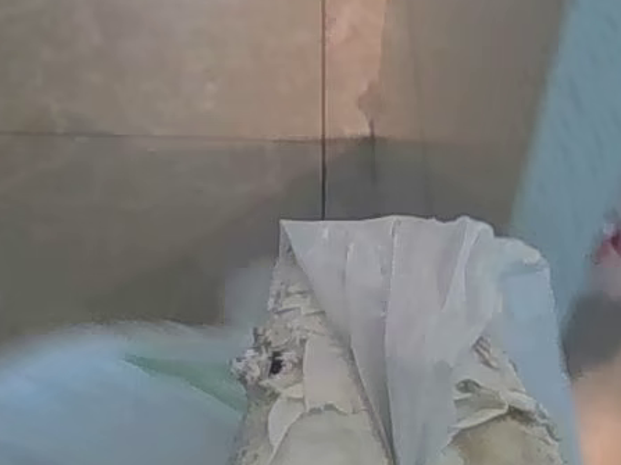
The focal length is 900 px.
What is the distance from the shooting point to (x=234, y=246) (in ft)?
3.293

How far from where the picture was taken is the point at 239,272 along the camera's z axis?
97.7 cm

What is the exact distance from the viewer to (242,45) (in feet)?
4.191

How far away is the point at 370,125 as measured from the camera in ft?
3.811

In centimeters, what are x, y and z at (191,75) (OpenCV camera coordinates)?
(-16.3, -20.8, 122.2)

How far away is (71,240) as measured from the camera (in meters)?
1.003

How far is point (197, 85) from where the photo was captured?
1.208 m

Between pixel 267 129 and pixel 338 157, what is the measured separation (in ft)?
0.330

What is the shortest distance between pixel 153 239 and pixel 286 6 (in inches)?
19.65

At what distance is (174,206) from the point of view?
1.048 m

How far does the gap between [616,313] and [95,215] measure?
588mm

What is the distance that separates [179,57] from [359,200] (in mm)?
361

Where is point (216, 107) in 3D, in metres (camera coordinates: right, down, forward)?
(-0.125, -0.159, 1.176)

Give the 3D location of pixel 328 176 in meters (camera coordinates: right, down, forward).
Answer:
(0.019, -0.065, 1.091)

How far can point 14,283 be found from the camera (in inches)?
37.65

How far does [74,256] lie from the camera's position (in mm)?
989
